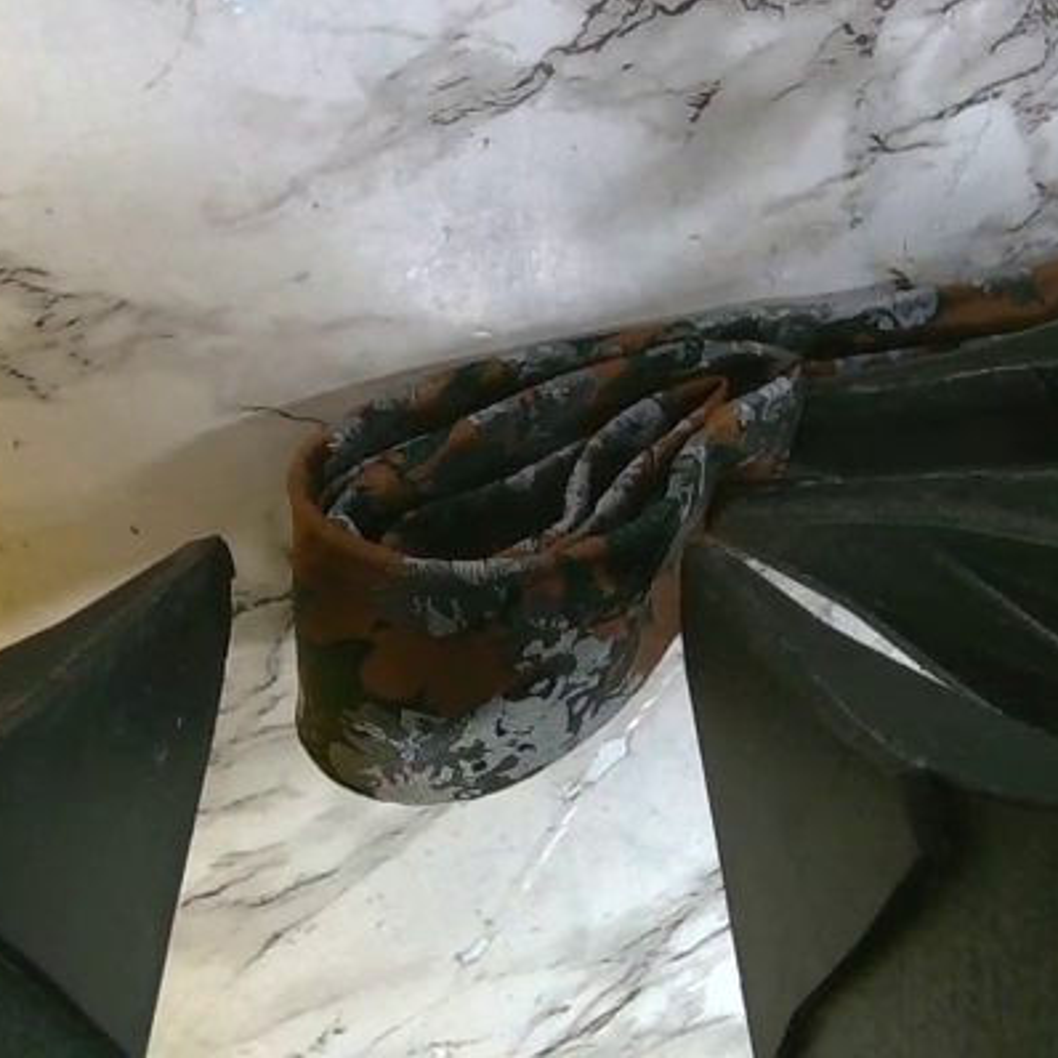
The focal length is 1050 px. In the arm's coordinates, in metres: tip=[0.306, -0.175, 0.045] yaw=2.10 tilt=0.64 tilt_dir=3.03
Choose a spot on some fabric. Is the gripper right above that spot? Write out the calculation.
Fabric: pixel (495, 525)
Spot straight below the gripper: (453, 565)
Error right in the image ≈ 0.011 m
Error up in the image ≈ -0.001 m
Image right, in the arm's axes = (cos(yaw), sin(yaw)) = (cos(2.10), sin(2.10)) = (-0.505, 0.863)
Image up, in the arm's axes = (-sin(yaw), cos(yaw)) = (-0.863, -0.505)
Move = error right × image right + error up × image up = 0.011 × (-0.505, 0.863) + (-0.001) × (-0.863, -0.505) = (-0.005, 0.010) m
New position = tip + move = (0.306, -0.175) + (-0.005, 0.010) = (0.301, -0.165) m
Distance to move = √((-0.005)² + 0.010²) = 0.011 m
Lined up (within 0.02 m)? 0.011 < 0.02, so yes
